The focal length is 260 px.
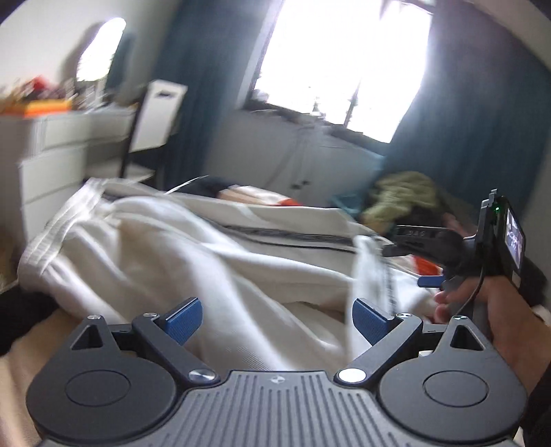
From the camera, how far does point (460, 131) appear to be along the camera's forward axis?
135.7 cm

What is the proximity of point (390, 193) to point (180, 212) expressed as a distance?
4.291 feet

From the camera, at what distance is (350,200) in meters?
1.573

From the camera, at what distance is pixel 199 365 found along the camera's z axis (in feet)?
0.218

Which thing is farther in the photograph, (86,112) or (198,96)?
(198,96)

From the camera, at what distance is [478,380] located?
4.6cm

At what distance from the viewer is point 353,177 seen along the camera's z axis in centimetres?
169.6

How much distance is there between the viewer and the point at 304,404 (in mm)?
51

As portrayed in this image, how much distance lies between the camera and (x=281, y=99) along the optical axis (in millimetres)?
1737

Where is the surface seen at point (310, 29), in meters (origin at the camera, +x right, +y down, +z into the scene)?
(0.233, -1.614, 1.465)

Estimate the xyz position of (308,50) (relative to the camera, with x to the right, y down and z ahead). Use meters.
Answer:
(0.220, -1.439, 1.546)

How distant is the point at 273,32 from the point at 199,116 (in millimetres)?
903

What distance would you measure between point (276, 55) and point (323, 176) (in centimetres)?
102.8

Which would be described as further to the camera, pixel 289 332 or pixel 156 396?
pixel 289 332

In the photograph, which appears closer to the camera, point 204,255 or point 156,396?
point 156,396

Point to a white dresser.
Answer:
(62, 151)

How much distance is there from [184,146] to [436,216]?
1.762m

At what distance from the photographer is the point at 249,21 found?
1.350 metres
